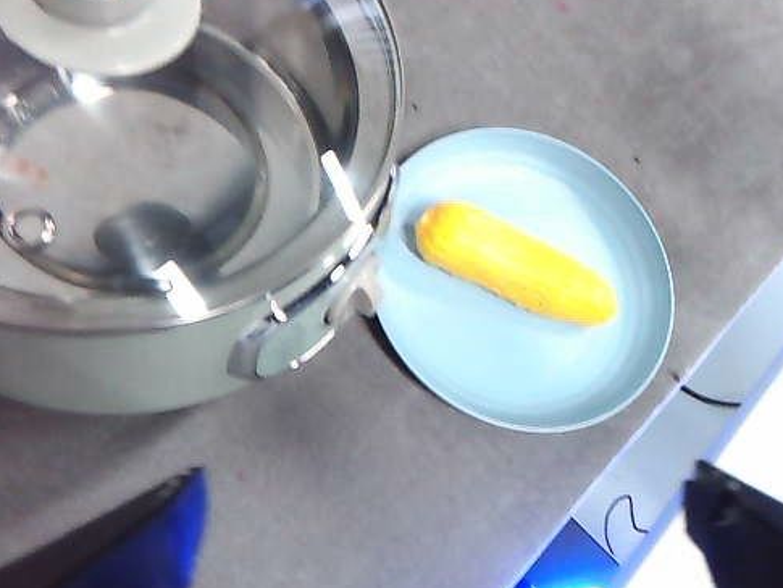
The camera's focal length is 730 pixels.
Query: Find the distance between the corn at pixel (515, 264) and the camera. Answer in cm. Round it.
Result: 43 cm
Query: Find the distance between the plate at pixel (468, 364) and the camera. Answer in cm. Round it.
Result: 43 cm
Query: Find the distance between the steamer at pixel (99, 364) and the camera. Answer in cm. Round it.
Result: 28 cm
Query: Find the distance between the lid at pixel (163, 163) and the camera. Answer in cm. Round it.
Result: 38 cm
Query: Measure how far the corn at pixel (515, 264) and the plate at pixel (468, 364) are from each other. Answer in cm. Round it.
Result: 6 cm
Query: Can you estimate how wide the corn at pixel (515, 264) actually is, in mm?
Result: 42 mm
